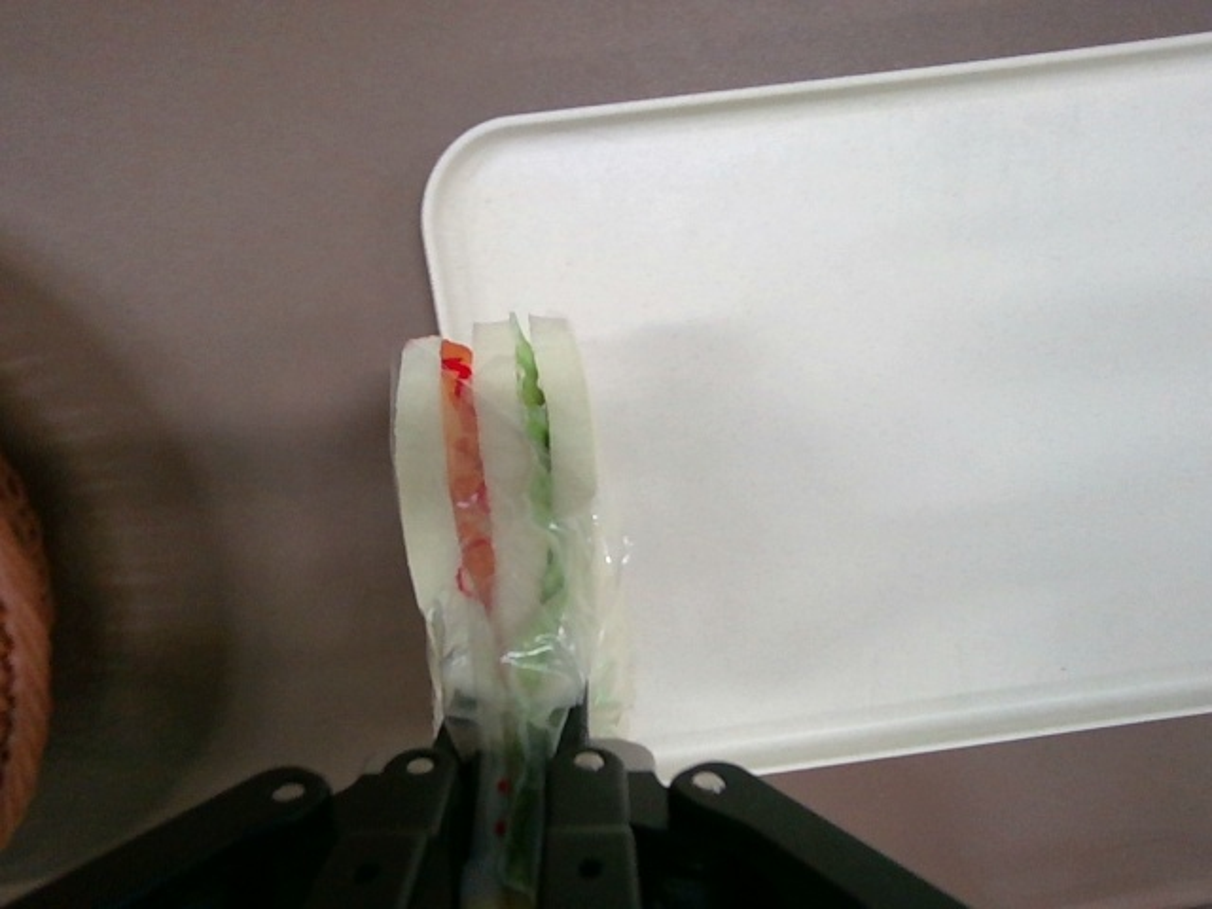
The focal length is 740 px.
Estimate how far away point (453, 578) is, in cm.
14.3
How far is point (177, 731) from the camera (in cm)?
30.6
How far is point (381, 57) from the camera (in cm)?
24.6
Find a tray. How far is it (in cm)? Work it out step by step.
Pixel: (891, 313)
Edges: (811, 83), (891, 755)
Apparent size = sqrt((891 - 811)**2 + (755 - 83)**2) = 677 px
True size ~ 27.5 cm
Depth = focal length * true size / apparent size = 740 * 27.5 / 677 = 30.1 cm
